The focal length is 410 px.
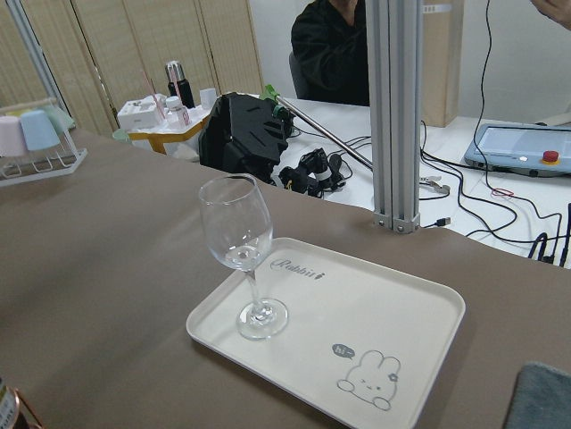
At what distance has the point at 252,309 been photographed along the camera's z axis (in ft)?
1.780

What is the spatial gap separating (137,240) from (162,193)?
0.548 feet

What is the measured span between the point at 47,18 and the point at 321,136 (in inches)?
47.78

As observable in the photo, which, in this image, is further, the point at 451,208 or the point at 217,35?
the point at 217,35

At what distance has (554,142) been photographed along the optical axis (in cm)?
94.6

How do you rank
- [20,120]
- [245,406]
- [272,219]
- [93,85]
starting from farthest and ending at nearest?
1. [93,85]
2. [20,120]
3. [272,219]
4. [245,406]

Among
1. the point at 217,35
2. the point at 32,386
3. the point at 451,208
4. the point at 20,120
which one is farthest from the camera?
the point at 217,35

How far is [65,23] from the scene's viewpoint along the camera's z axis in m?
1.641

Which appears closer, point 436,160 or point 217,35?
point 436,160

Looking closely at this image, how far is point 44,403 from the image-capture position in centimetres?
48.4

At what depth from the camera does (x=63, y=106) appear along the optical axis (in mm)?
1303

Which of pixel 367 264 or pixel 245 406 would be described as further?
pixel 367 264

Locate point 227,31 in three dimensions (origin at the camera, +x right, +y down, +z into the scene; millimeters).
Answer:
(-345, -1066, 2426)

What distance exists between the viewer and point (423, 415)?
1.323ft

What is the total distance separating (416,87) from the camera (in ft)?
1.704

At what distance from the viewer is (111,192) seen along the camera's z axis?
3.052ft

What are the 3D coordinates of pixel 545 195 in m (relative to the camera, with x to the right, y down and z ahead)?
(0.527, -0.036, 0.837)

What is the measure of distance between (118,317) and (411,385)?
0.403 metres

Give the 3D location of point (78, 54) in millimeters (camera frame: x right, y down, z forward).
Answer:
(-861, -659, 1707)

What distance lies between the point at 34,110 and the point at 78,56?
837mm

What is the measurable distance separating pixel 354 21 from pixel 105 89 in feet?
3.596

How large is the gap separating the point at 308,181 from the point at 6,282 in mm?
590

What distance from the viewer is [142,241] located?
2.432ft
